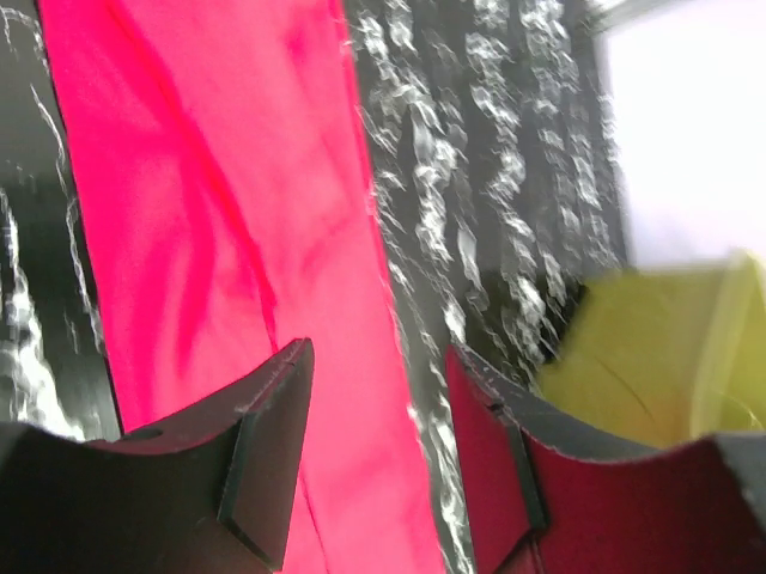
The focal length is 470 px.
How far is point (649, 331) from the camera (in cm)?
46.8
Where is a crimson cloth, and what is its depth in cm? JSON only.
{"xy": [211, 118], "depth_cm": 30.5}
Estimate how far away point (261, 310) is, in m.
0.327
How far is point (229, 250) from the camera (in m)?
0.311
